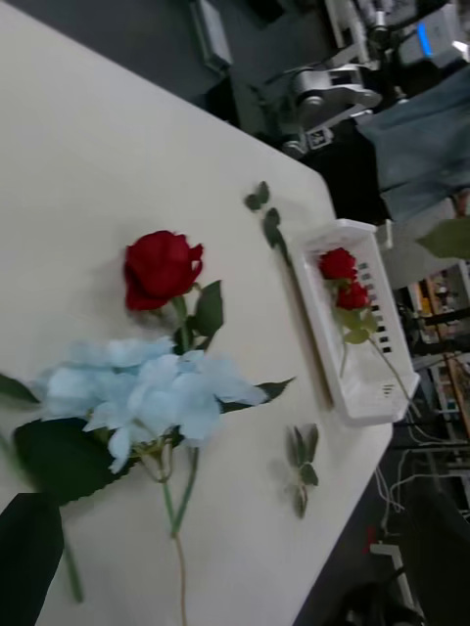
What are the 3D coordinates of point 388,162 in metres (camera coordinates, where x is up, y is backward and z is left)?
(0.479, -1.209, -0.492)

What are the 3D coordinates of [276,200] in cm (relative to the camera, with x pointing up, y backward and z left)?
(22.4, -75.6, -8.6)

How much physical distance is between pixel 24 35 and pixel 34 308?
0.890 feet

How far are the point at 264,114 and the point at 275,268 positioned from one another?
1993 mm

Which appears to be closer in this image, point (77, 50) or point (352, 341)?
point (77, 50)

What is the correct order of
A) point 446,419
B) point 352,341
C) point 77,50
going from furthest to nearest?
1. point 446,419
2. point 352,341
3. point 77,50

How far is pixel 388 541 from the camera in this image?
2.640 m

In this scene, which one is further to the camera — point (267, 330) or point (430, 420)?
point (430, 420)

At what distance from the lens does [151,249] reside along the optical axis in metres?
0.358

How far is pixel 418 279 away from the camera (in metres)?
2.164

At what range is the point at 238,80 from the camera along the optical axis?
84.43 inches

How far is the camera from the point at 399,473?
126.83 inches

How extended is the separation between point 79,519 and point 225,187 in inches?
19.17

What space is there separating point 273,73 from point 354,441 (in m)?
3.320

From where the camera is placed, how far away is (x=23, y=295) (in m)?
0.302

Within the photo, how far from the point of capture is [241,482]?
461 millimetres

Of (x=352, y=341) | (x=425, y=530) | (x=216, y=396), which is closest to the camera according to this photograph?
(x=425, y=530)

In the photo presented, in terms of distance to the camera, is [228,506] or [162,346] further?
[228,506]

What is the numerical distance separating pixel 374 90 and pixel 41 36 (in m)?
2.008

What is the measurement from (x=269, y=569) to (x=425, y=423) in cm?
417.5

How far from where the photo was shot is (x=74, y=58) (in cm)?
40.8

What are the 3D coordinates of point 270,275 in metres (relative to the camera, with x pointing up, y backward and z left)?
(0.065, -0.657, -0.064)

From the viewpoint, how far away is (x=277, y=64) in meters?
3.331
